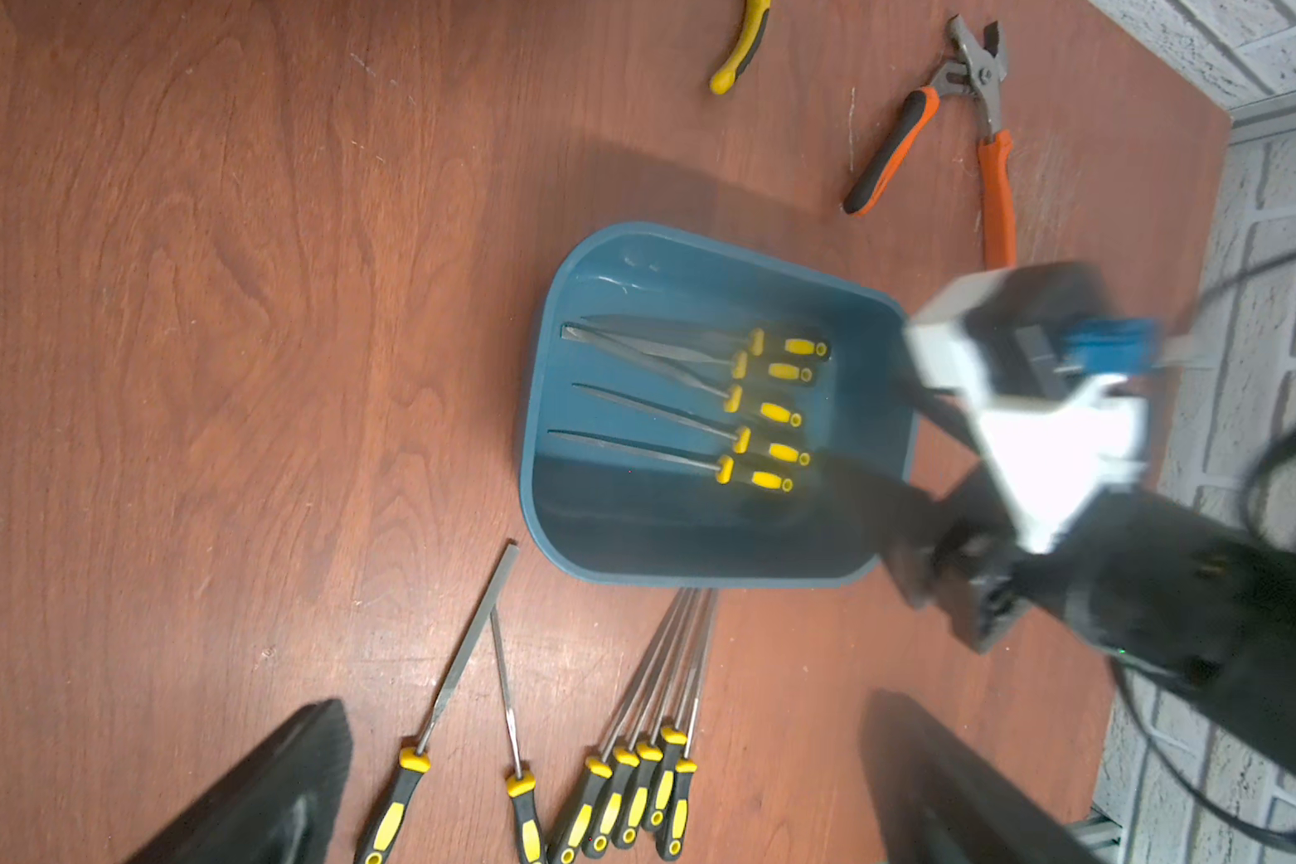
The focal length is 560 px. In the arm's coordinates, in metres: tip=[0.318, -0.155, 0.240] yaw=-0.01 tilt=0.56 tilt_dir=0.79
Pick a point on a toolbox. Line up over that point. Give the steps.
Toolbox: pixel (630, 519)
Going straight down, the gripper lands at: (441, 468)
Gap right in the picture ~ 0.109 m
Gap up in the picture ~ -0.036 m
Picture right, in the arm's axes = (cos(yaw), sin(yaw)) = (cos(-0.01), sin(-0.01)) = (1.000, -0.010)
Picture up, in the arm's axes = (-sin(yaw), cos(yaw)) = (0.010, 1.000)
Move = gap right * picture right + gap up * picture up = 0.109 * (1.000, -0.010) + (-0.036) * (0.010, 1.000) = (0.109, -0.037) m
New position = tip + move = (0.318, -0.155) + (0.109, -0.037) = (0.427, -0.192) m
Distance to move = sqrt(0.109**2 + (-0.037)**2) = 0.115 m
Lined up already (within 0.02 m)? 0.115 >= 0.02, so no
